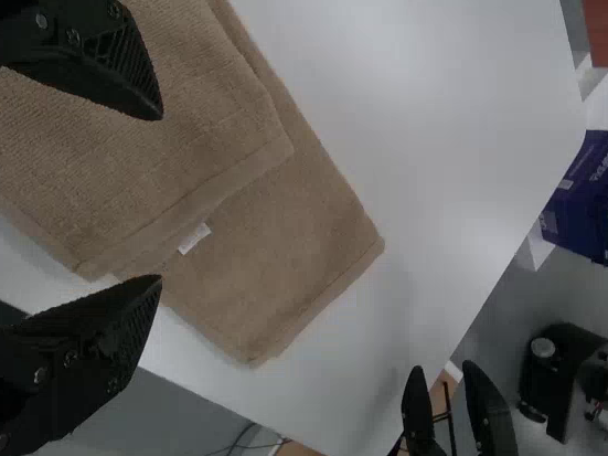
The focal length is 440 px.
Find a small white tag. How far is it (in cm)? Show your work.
Pixel: (202, 231)
Edges: (179, 251), (207, 227)
Apparent span = √((207 - 179)² + (251 - 227)²) = 37 px
Actual span ≈ 2.5 cm
Depth = focal length · actual span / apparent span = 440 · 2.5 / 37 = 29.7 cm
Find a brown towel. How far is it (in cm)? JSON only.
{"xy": [98, 183], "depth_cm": 26.1}
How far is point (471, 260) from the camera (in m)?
0.562
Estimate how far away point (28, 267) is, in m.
0.259
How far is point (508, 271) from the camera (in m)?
2.394
